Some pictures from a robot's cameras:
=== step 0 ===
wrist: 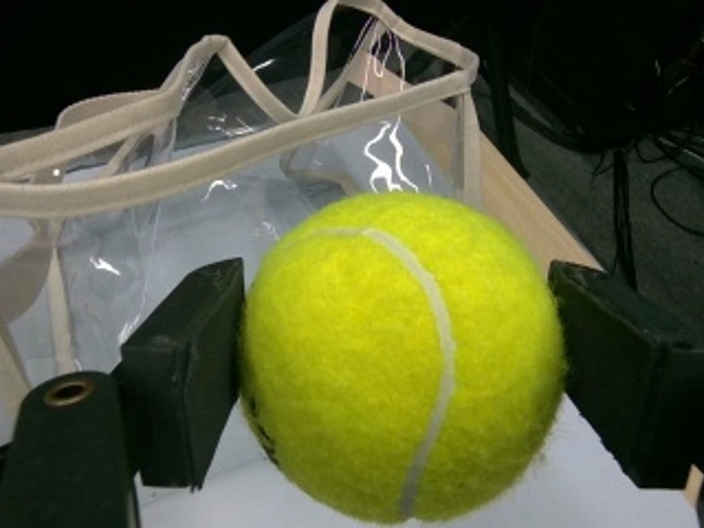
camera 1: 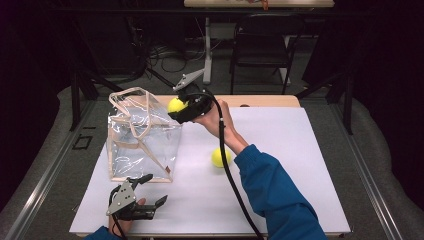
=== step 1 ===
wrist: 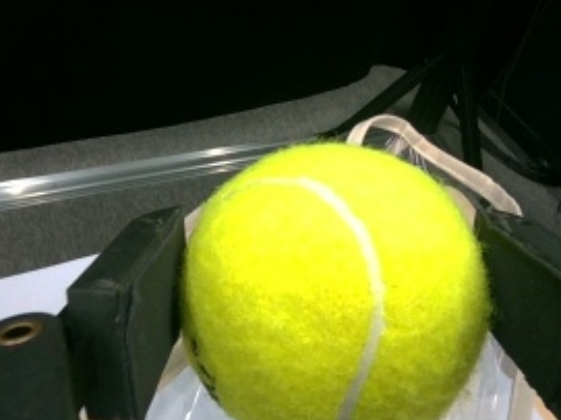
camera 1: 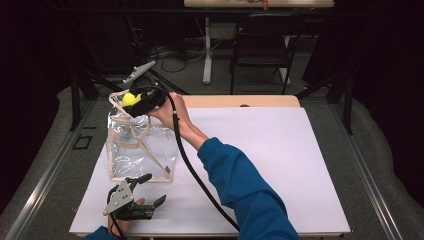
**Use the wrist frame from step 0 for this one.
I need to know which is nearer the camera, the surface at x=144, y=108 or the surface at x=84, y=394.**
the surface at x=84, y=394

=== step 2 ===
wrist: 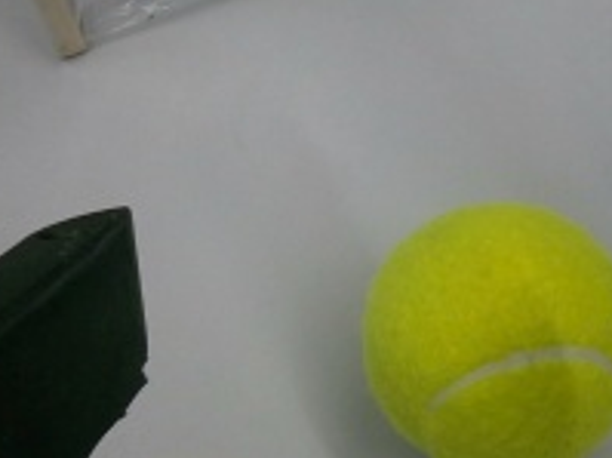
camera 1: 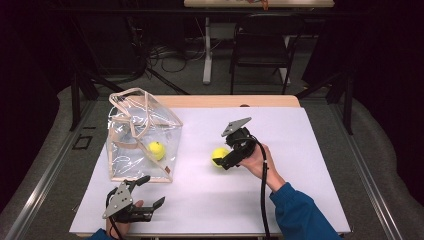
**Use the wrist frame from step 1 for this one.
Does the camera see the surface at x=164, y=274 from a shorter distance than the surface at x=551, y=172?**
yes

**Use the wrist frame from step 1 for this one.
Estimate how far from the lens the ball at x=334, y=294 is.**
0.074 m

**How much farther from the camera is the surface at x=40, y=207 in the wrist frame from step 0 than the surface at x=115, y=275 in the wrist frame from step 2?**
0.048 m

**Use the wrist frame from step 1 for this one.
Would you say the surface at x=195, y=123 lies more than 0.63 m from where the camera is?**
yes

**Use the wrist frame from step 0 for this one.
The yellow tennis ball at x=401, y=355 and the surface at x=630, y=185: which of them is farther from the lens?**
the surface at x=630, y=185

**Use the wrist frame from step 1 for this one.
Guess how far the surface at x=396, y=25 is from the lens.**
1.555 m

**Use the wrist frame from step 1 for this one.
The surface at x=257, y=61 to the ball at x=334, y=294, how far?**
1.242 m

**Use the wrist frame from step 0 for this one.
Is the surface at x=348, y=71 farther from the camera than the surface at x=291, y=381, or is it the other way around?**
the surface at x=348, y=71

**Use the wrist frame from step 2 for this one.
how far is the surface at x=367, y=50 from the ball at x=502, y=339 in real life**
0.139 m

